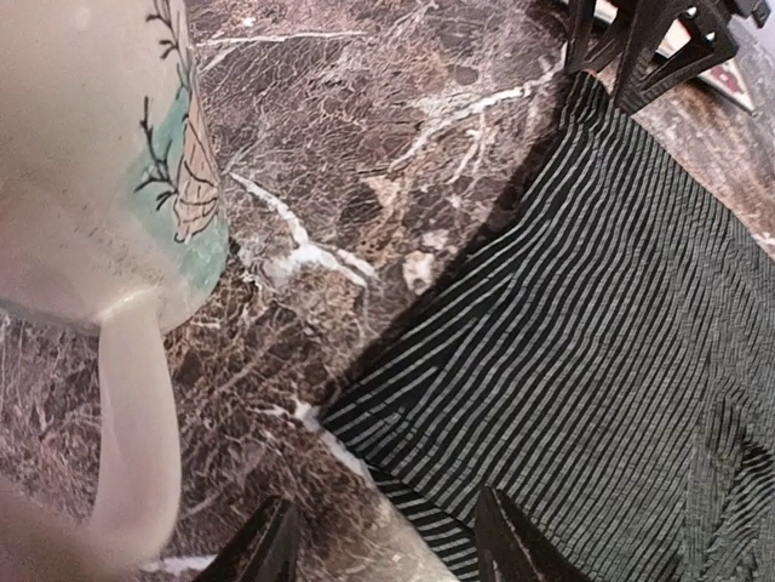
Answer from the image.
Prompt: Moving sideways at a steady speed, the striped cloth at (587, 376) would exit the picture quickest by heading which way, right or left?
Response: right

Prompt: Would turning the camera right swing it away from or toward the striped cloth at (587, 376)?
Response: toward

